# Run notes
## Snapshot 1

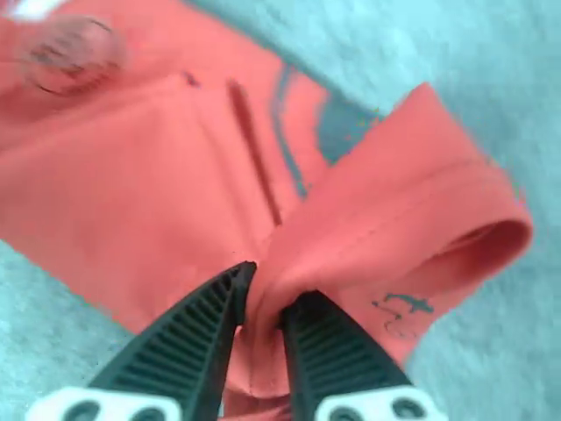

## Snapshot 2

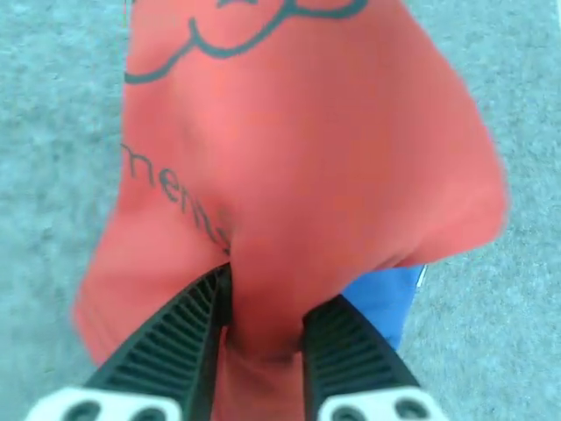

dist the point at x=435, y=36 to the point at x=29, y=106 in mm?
309
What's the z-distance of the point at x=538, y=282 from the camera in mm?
354
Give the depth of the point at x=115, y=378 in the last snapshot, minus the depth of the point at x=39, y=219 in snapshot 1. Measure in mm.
-61
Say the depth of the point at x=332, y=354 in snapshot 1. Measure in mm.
91
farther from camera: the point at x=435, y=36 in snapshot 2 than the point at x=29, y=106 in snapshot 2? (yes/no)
Yes
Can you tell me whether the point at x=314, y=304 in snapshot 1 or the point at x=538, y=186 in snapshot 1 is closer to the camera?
point at x=314, y=304 in snapshot 1
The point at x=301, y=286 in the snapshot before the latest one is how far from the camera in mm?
117
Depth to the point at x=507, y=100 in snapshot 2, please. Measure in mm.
358
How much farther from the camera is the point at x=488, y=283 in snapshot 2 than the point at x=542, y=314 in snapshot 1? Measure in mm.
165
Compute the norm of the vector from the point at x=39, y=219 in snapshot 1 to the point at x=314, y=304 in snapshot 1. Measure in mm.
102
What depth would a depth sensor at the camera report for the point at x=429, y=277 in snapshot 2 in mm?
319
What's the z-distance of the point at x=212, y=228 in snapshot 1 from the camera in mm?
148
